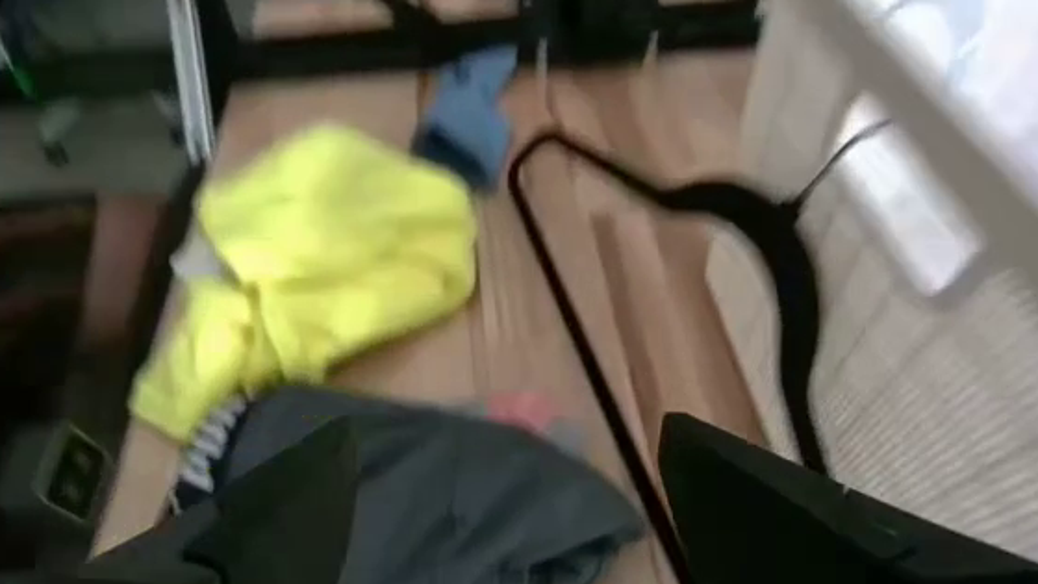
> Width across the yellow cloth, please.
8.5 inches.
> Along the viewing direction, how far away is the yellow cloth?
14.9 inches.
